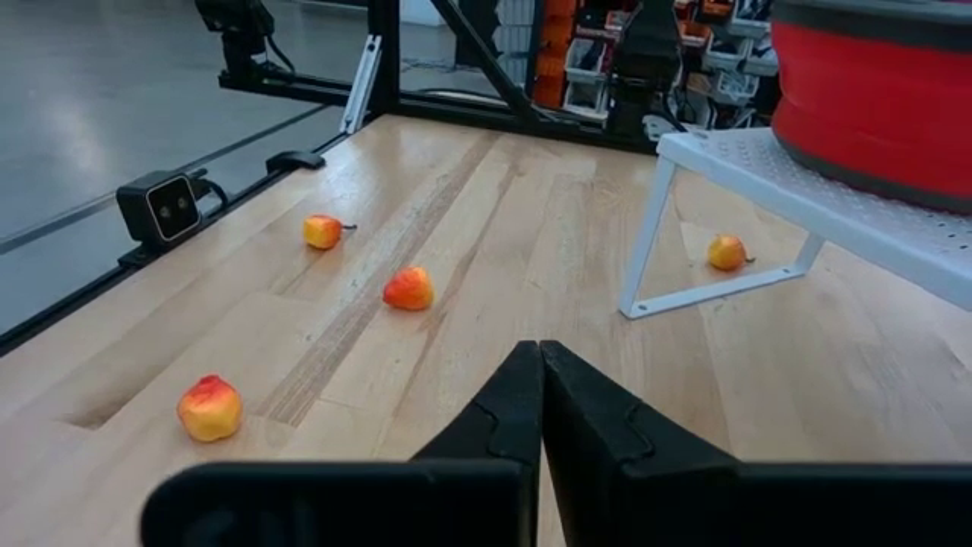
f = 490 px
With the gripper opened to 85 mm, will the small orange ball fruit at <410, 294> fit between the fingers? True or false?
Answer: True.
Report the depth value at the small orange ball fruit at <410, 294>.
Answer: Depth: 35 cm.
